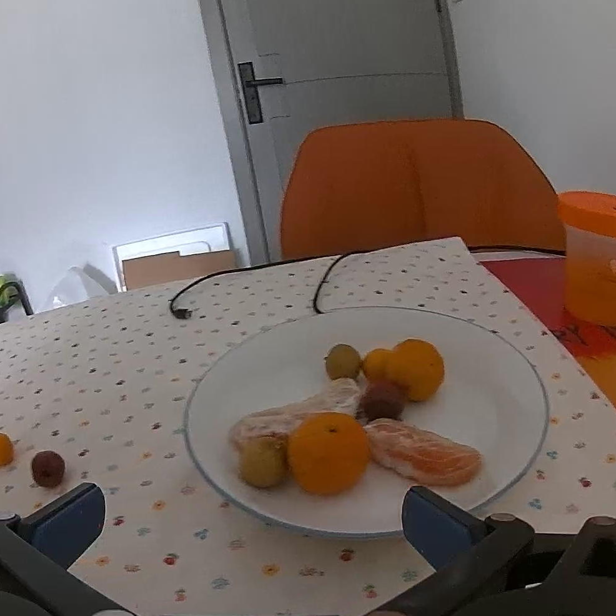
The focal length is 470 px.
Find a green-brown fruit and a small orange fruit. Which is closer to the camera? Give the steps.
Green-brown fruit: at (343, 362), depth ≈ 31.0 cm
Small orange fruit: at (329, 447), depth ≈ 22.1 cm
Depths: 22.1 < 31.0
Closer: small orange fruit
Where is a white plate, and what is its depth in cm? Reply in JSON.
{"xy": [492, 405], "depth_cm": 25.1}
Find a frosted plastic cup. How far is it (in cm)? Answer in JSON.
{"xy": [610, 230], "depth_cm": 28.2}
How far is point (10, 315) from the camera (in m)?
1.814
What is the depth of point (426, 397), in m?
0.276
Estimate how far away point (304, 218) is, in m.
0.668
